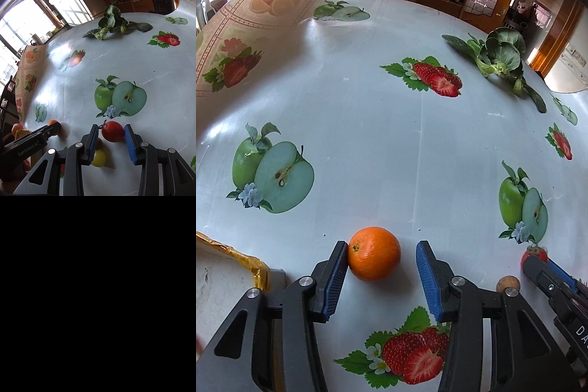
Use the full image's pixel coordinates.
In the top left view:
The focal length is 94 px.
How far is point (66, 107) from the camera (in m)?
0.195
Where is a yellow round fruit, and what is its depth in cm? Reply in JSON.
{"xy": [99, 158], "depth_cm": 11.4}
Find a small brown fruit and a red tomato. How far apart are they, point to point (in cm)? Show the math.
Small brown fruit: at (99, 144), depth: about 13.2 cm
Red tomato: at (112, 131), depth: about 11.2 cm
Gap in the image plane: about 3.3 cm
Depth gap = 13.2 - 11.2 = 2.0 cm
Distance = sqrt(gap in the image plane^2 + depth gap^2) = sqrt(3.3^2 + 2.0^2) = 3.9 cm
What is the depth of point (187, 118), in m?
0.101
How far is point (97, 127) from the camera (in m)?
0.112
